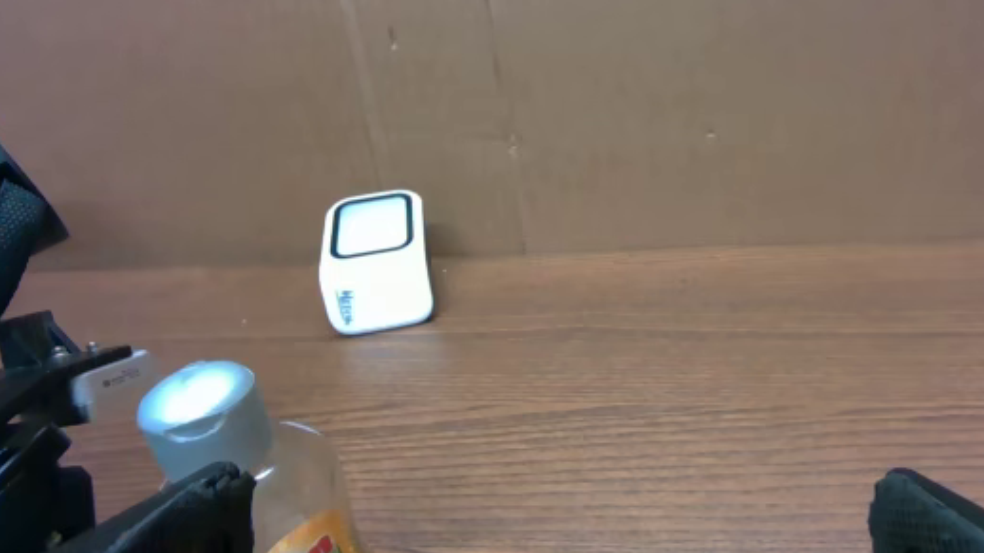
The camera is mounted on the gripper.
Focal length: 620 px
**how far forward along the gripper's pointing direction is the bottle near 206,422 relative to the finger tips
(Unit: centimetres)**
6.6 centimetres

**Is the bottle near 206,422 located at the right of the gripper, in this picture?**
No

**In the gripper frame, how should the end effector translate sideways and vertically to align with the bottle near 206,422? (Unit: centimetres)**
10.5 centimetres to the left, 3.9 centimetres down

